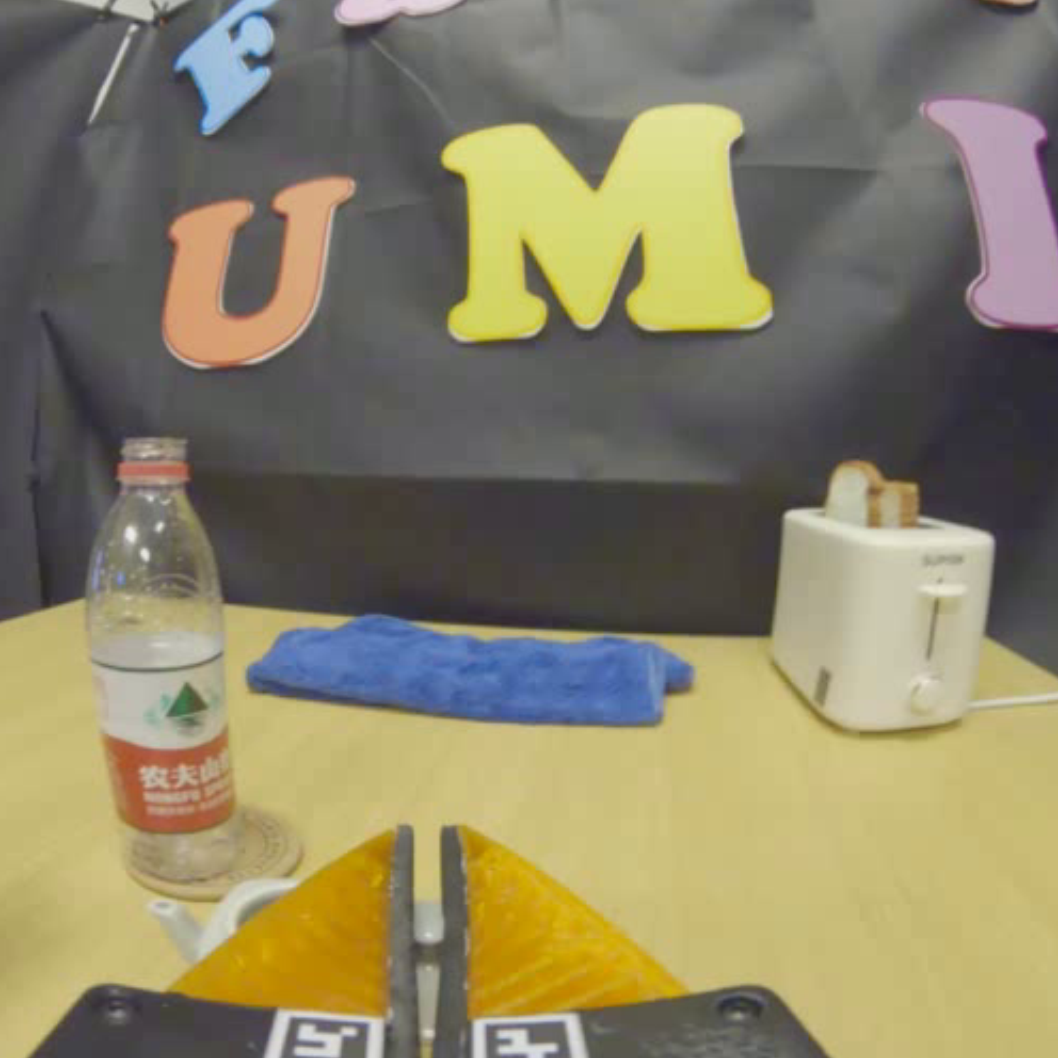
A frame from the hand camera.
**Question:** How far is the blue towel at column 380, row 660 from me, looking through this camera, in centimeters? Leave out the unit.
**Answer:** 56.7

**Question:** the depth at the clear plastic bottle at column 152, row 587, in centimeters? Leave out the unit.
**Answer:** 25.0

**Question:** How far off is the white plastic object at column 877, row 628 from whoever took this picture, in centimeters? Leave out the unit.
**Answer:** 41.4

